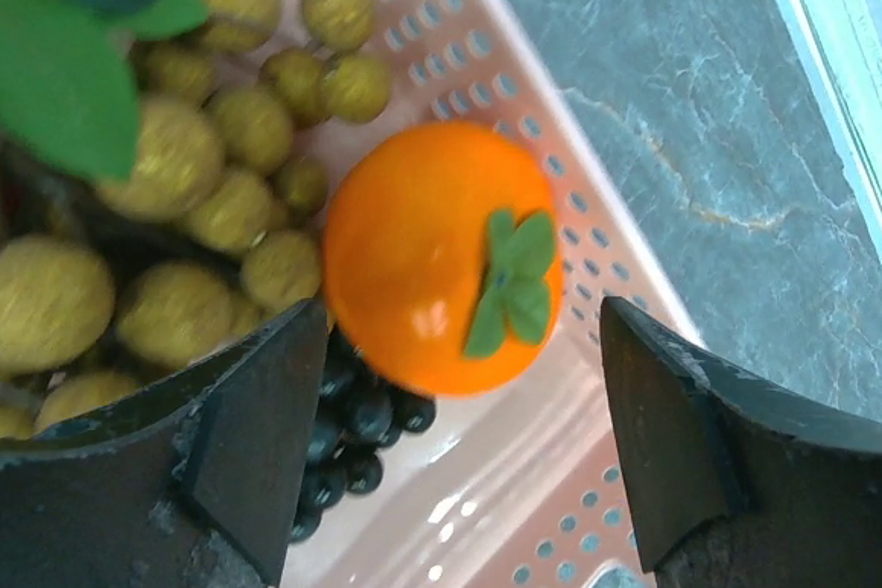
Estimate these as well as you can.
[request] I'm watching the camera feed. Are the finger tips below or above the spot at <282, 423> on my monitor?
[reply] The finger tips appear above the spot at <282, 423> in the frame.
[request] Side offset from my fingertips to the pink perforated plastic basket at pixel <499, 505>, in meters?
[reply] My estimate is 0.016 m right.
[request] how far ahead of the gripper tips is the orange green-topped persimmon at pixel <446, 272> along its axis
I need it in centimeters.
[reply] Around 1.3 cm to go.
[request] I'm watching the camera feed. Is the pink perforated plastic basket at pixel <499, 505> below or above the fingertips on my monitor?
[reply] The pink perforated plastic basket at pixel <499, 505> appears below the fingertips in the photo.
